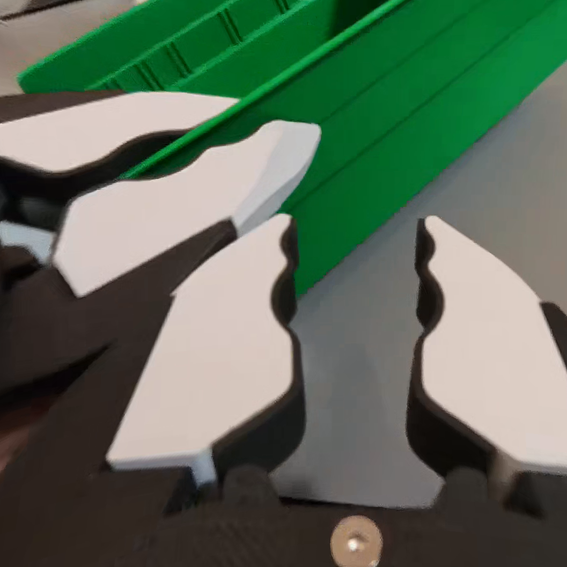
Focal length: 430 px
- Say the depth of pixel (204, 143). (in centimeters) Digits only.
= 13.9
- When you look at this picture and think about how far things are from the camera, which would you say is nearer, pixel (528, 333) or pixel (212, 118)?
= pixel (528, 333)
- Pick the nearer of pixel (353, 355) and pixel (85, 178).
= pixel (85, 178)
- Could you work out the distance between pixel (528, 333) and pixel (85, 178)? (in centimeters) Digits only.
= 12.2
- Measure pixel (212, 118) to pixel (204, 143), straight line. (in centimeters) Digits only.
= 0.8
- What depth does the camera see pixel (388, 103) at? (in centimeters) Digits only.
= 16.8
